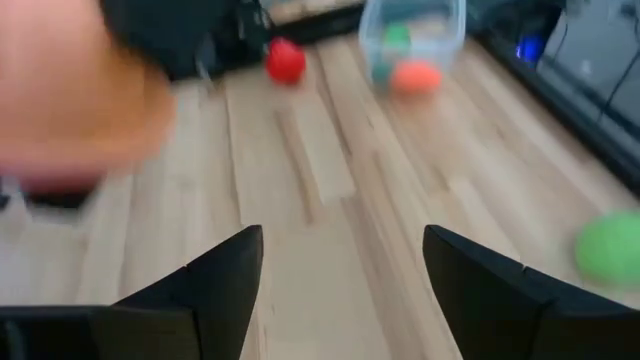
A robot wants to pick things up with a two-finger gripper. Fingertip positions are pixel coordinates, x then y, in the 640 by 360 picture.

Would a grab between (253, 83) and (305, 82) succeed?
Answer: No

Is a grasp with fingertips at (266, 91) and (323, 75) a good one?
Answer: No

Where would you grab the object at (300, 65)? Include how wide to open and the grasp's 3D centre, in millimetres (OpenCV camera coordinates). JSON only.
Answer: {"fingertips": [[259, 74], [312, 56]], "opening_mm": 85, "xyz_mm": [-48, -179, 493]}

